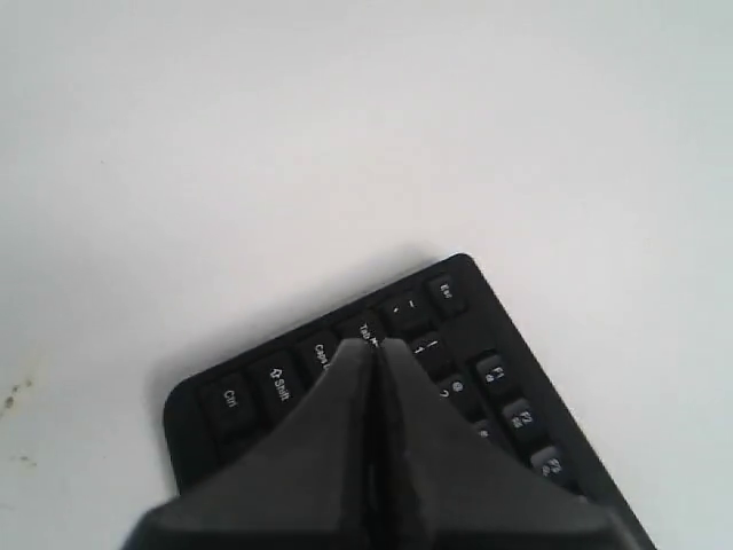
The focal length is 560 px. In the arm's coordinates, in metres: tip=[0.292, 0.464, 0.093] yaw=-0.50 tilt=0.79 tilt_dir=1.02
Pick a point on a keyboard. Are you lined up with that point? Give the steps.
Keyboard: at (443, 308)
Where the gripper would land, going straight down: (348, 458)
Gap right in the image: about 0.036 m
Gap up in the image: about 0.055 m
Image right, in the arm's axes = (cos(yaw), sin(yaw)) = (cos(-0.50), sin(-0.50)) = (0.878, -0.479)
Image up, in the arm's axes = (-sin(yaw), cos(yaw)) = (0.479, 0.878)
Move = gap right * image right + gap up * image up = 0.036 * (0.878, -0.479) + 0.055 * (0.479, 0.878) = (0.058, 0.031) m
Target = tip + move = (0.292, 0.464) + (0.058, 0.031) = (0.350, 0.495) m
Distance to move = sqrt(0.058^2 + 0.031^2) = 0.066 m
Lined up (within 0.02 m)? 0.066 >= 0.02, so no
